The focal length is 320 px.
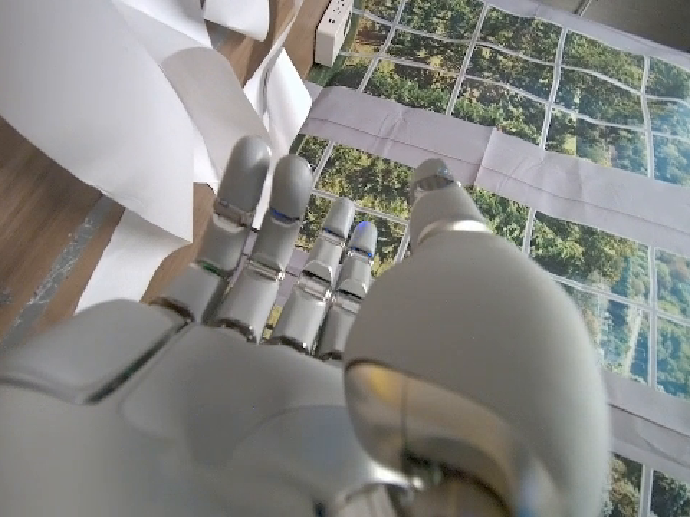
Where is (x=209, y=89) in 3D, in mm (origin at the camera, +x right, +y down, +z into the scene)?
(-127, -145, 297)

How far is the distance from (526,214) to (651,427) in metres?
0.337

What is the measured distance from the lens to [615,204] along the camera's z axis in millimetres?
610

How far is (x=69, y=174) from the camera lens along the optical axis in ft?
0.771

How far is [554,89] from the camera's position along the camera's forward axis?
74.9 cm

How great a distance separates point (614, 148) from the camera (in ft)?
2.216

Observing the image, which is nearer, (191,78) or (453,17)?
(191,78)

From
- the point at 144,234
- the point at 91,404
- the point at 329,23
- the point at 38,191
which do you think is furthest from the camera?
the point at 329,23

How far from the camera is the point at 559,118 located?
2.328ft

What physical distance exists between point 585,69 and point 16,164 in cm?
102.9

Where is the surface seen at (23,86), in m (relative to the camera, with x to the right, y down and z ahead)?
(-0.159, -0.078, 0.153)

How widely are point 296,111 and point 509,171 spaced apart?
0.418 metres

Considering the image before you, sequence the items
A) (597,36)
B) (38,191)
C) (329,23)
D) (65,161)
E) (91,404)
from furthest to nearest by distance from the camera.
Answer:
(597,36) > (329,23) > (38,191) > (65,161) > (91,404)

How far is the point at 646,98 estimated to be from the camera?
29.56 inches

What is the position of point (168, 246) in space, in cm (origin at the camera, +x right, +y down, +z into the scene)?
(-20.8, -1.3, 36.8)

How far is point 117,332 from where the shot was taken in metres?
0.064

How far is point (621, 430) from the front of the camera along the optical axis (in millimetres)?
456

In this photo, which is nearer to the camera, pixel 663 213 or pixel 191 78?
pixel 191 78

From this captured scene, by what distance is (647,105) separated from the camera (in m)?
0.739

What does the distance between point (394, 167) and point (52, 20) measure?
1.786ft

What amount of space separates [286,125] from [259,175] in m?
0.442

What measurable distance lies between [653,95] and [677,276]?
0.441 meters

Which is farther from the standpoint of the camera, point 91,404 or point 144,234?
point 144,234
